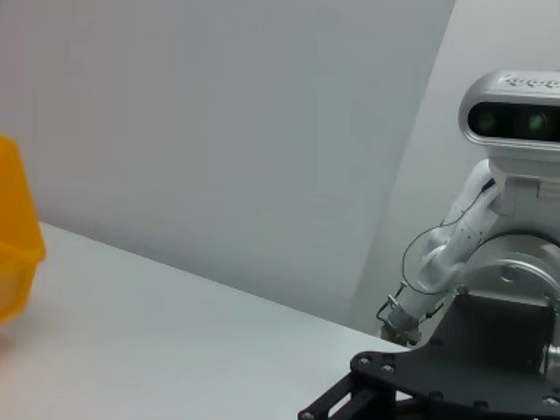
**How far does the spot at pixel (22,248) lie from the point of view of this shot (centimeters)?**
51.8

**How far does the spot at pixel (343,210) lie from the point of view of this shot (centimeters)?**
82.6

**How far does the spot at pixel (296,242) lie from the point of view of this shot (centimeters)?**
83.6

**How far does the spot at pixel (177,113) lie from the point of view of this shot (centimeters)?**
83.1

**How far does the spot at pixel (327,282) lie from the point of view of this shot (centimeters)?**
83.8

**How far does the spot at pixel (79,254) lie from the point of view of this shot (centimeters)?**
76.8

